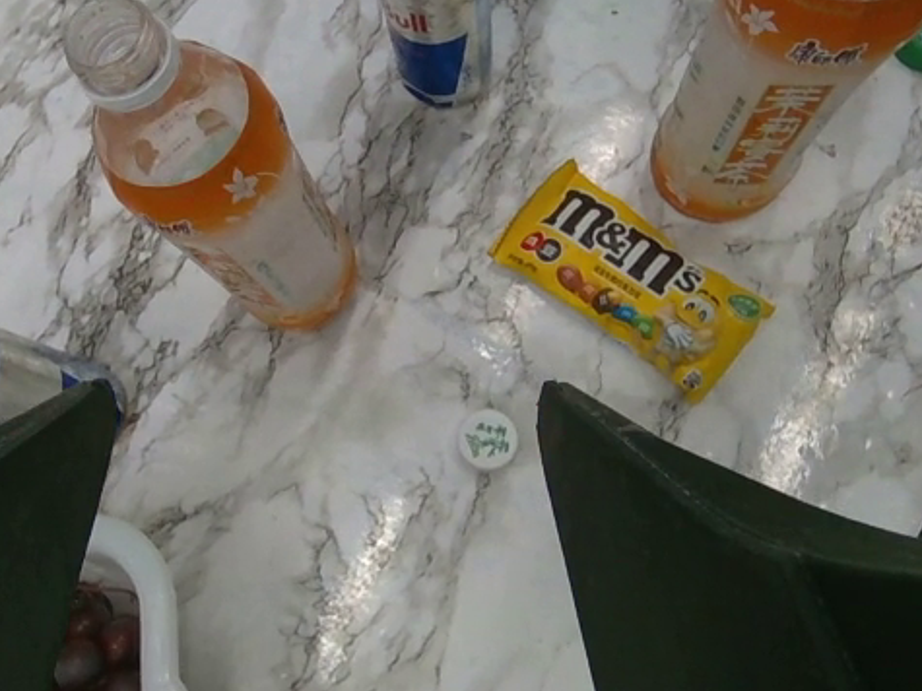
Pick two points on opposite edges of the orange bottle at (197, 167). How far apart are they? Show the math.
True size ≈ 6.0 cm
Endpoints: (126, 206), (283, 122)
Size in pixels = √((283 − 126)² + (206 − 122)²) = 178 px
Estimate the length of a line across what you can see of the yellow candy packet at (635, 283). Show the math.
True size ≈ 12.2 cm
Endpoints: (526, 204), (735, 356)
Size in pixels = √((735 − 526)² + (356 − 204)²) = 258 px
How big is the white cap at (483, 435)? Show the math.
True size ≈ 2.8 cm
Endpoints: (466, 418), (508, 461)
Size in pixels = √((508 − 466)² + (461 − 418)²) = 60 px
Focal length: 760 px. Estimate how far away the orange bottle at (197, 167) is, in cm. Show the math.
Distance = focal length × true size ÷ size in pixels = 760 × 6.0 ÷ 178 = 25.6 cm
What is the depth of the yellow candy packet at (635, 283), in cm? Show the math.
Distance = focal length × true size ÷ size in pixels = 760 × 12.2 ÷ 258 = 35.9 cm
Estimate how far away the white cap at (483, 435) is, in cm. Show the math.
Distance = focal length × true size ÷ size in pixels = 760 × 2.8 ÷ 60 = 35.5 cm
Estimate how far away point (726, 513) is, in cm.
8.3
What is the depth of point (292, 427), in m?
0.395
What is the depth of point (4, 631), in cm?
10.3
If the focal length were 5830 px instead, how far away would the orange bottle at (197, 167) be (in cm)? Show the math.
Distance = focal length × true size ÷ size in pixels = 5830 × 6.0 ÷ 178 = 196.5 cm
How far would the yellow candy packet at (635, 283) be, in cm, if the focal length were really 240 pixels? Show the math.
Distance = focal length × true size ÷ size in pixels = 240 × 12.2 ÷ 258 = 11.3 cm
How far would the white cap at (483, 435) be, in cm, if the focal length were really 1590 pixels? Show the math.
Distance = focal length × true size ÷ size in pixels = 1590 × 2.8 ÷ 60 = 74.2 cm
